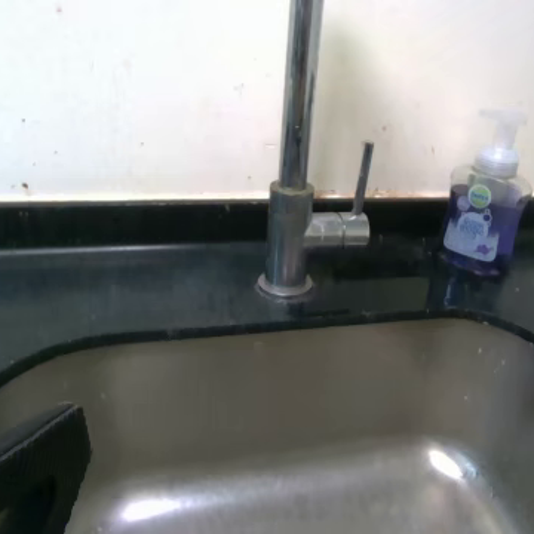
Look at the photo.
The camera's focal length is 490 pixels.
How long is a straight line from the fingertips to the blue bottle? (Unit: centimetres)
43.2 cm
